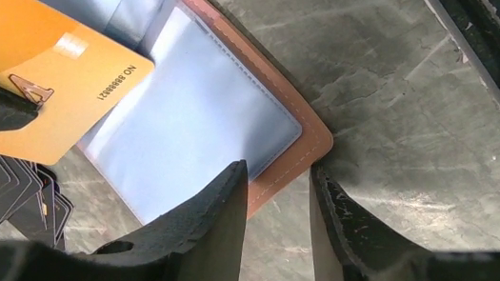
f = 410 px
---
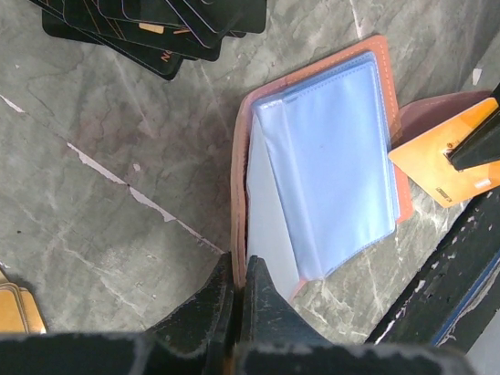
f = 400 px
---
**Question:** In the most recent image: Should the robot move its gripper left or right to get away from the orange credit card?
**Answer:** left

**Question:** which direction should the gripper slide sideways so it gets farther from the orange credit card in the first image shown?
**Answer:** right

